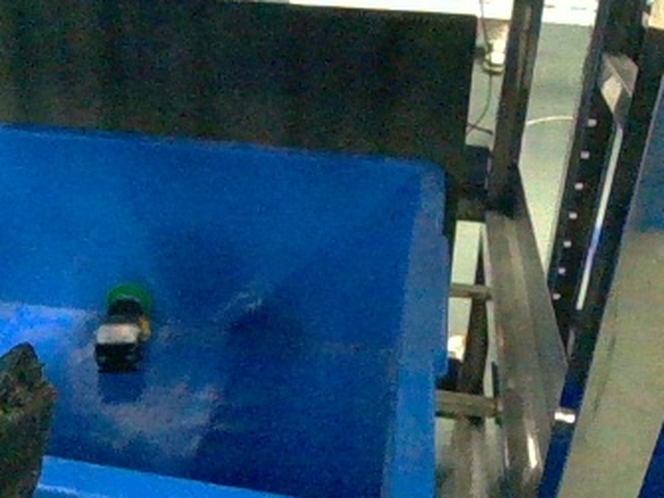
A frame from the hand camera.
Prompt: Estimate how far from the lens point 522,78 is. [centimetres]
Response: Point 522,78 lies at roughly 100.3 centimeters from the camera.

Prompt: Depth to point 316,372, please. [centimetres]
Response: Point 316,372 sits 63.5 centimeters from the camera.

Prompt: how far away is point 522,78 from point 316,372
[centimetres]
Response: The direct distance between point 316,372 and point 522,78 works out to 54.3 centimeters.

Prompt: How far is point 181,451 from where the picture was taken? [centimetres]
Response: The estimated depth of point 181,451 from the camera is 56.3 centimeters.

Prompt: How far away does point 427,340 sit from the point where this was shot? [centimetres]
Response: Along the camera's viewing axis, point 427,340 is 39.7 centimeters out.

